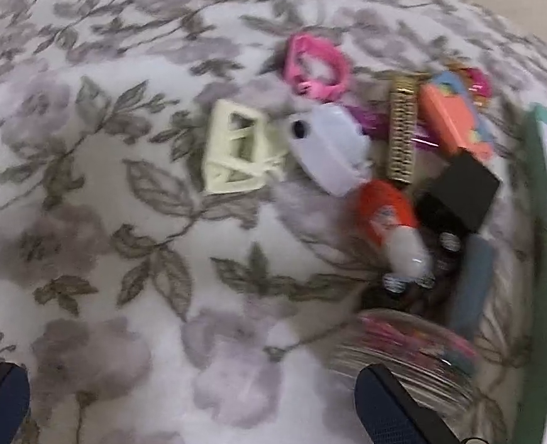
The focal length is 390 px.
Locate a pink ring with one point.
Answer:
(317, 67)

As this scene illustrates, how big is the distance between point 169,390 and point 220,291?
59mm

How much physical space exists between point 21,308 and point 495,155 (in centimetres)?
35.8

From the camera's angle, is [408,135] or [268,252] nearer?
[268,252]

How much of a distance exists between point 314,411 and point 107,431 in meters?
0.106

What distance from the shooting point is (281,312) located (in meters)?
0.202

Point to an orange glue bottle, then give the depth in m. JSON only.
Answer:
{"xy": [386, 221], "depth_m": 0.194}

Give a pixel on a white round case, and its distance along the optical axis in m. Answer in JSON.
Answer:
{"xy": [330, 146], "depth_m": 0.198}

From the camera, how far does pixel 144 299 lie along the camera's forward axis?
0.195 m

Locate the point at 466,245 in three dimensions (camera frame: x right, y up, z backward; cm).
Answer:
(11.0, -1.1, -19.9)

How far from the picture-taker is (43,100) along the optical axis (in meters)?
0.253

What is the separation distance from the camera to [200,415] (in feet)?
0.562

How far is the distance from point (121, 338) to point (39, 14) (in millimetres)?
366

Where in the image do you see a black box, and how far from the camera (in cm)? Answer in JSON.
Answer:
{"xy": [459, 196], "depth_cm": 21.6}

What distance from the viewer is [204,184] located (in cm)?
23.3

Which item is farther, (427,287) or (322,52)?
(322,52)

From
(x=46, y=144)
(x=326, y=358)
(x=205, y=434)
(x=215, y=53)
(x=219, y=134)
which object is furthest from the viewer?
(x=215, y=53)

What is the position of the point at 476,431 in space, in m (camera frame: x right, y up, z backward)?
(0.127, -0.115, -0.180)

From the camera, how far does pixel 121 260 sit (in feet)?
0.669

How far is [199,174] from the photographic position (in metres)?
0.236

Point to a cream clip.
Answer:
(234, 150)

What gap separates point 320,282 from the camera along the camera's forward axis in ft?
0.696
